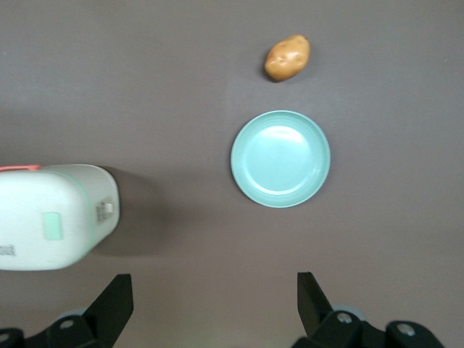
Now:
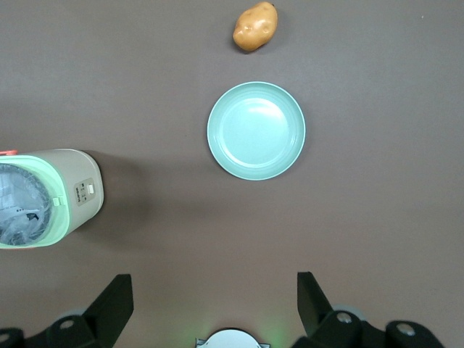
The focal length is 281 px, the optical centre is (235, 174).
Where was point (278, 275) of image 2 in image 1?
[290, 304]
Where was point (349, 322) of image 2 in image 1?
on the gripper
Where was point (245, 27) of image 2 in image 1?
[278, 58]
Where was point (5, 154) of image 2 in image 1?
[27, 168]
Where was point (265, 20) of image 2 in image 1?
[299, 53]
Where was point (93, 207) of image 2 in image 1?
[109, 227]
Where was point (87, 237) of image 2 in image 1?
[96, 255]
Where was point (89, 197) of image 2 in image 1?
[108, 216]
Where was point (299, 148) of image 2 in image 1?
[321, 178]
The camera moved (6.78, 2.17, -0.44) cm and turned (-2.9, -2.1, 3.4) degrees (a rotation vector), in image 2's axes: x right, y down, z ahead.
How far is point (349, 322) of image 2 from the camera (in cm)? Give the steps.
Match in image 1: it moves with the camera, so can't triangulate
Depth: about 9.1 cm
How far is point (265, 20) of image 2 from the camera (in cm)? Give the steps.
Match in image 1: (299, 53)
Lens distortion: small
Corrected for the turn = (299, 53) rotated by (2.9, 2.1, -3.4) degrees = (304, 31)
Parallax in x = 304 - 265 = 39 px
Pixels from centre = 304 - 235 = 69 px
Depth = (focal length * move right - pixels from centre * move ahead) / parallax = (281 * 6.78 - 69 * (-0.44)) / 39 = (1905.18 - (-30.36)) / 39 = 1935.54 / 39 = 49.6 cm
